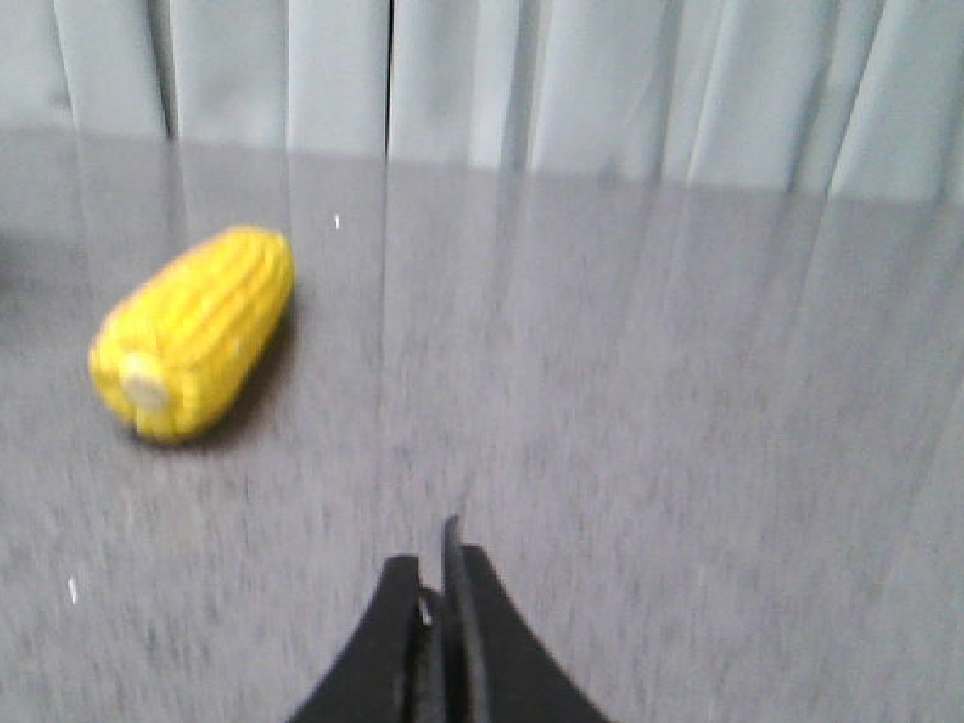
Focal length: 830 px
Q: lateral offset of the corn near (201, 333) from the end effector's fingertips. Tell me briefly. I'd say 3.3 inches left.
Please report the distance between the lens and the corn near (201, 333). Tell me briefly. Maybe 11.9 inches.
